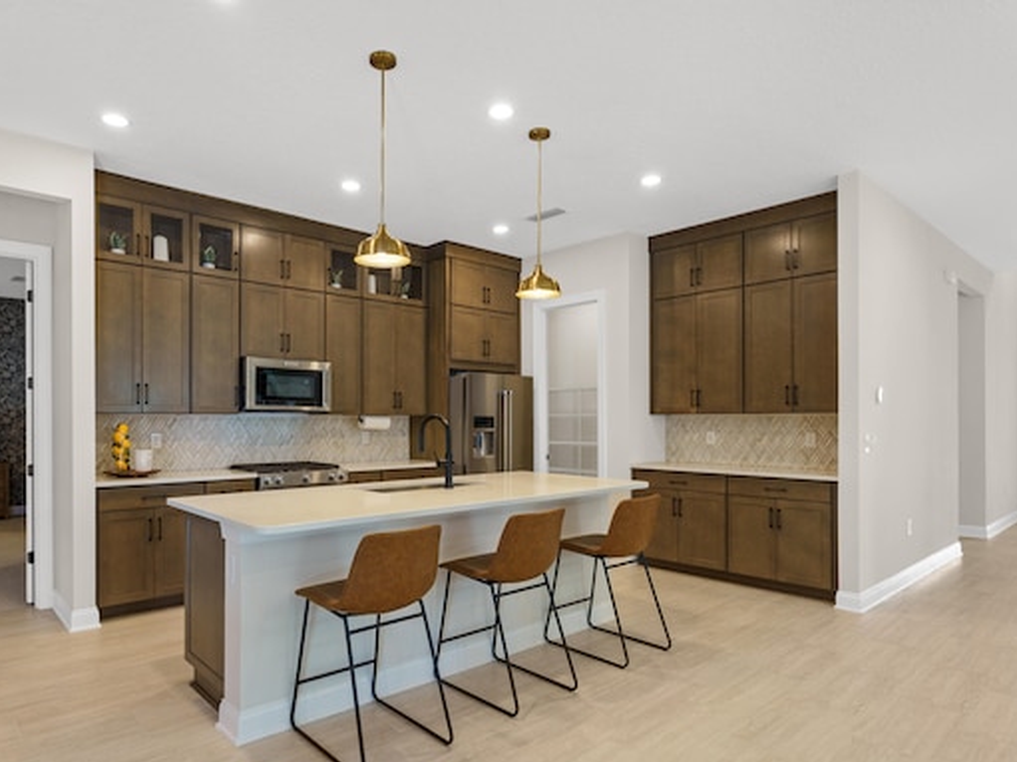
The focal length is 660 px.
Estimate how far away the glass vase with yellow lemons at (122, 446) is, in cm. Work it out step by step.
Edge pixels: (121, 422), (121, 471)
Physical size: about 33.9 cm
Size in the image = 471 - 422 = 49 px
Depth = focal length * physical size / size in the image = 660 * 33.9 / 49 = 456.6 cm
